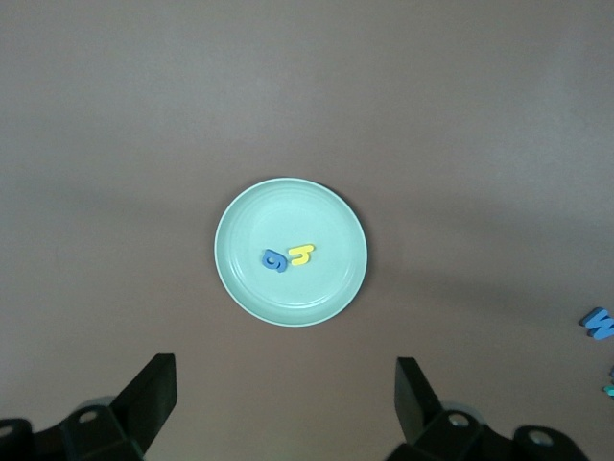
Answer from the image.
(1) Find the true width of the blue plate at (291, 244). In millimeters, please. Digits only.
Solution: 199
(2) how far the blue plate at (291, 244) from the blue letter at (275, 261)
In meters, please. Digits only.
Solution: 0.031
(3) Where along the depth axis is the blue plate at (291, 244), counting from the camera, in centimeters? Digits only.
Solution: 49.8
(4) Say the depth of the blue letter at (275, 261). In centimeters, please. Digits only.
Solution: 49.9
